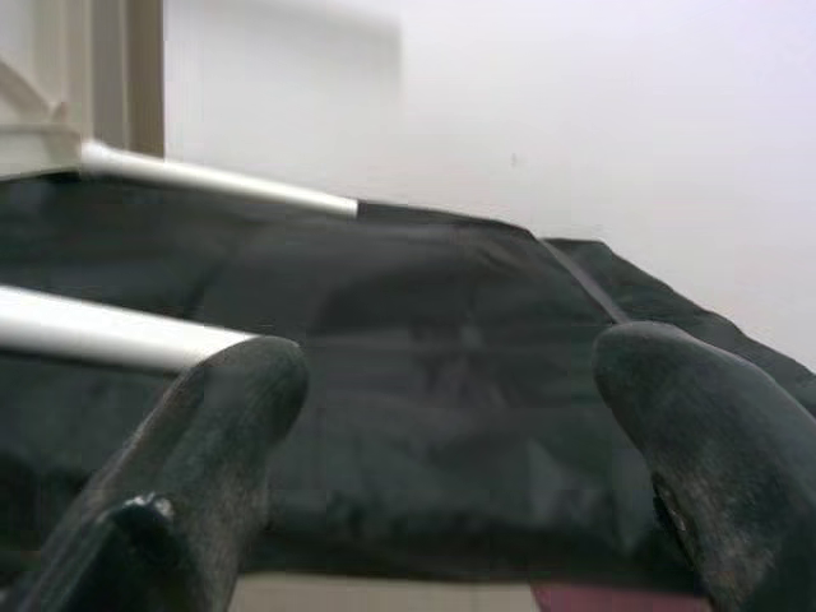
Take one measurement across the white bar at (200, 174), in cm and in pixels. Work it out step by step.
Actual size ≈ 36.1 cm
Edge pixels: (80, 154), (356, 200)
Size in the image = √((356 - 80)² + (200 - 154)²) = 280 px
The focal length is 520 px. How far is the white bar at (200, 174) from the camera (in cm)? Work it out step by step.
Distance from the camera = focal length · actual size / size in the image = 520 · 36.1 / 280 = 67.0 cm
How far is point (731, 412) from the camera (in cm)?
6.7
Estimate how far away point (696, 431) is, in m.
0.070
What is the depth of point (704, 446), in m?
0.069
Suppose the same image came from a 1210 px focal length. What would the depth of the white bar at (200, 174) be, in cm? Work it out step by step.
Distance from the camera = focal length · actual size / size in the image = 1210 · 36.1 / 280 = 156.0 cm
